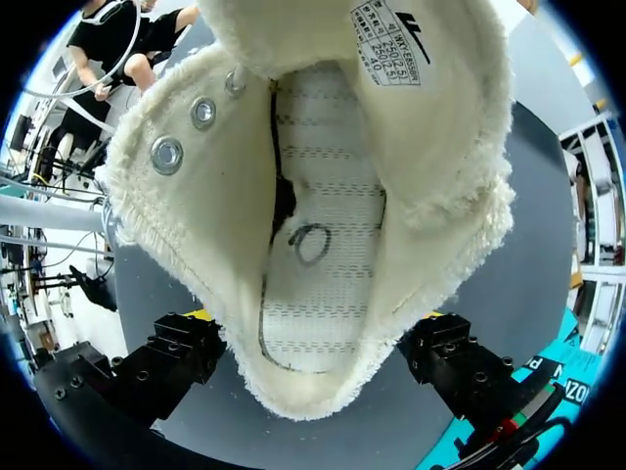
Please report the distance between the lens and the shoe at x=323, y=235. I need it in cm. -> 12.4 cm
Give the depth of the spot at pixel x=227, y=225 relative to the camera. I need it in cm. -> 7.8 cm
How far is the spot at pixel x=404, y=383 from me, looking through this camera? I need it in cm. -> 12.5 cm
Of the spot at pixel x=151, y=269 and the spot at pixel x=263, y=382, which has the smaller depth? -> The spot at pixel x=263, y=382
What's the depth of the spot at pixel x=269, y=382 in this frame? I need it in cm. -> 9.1 cm
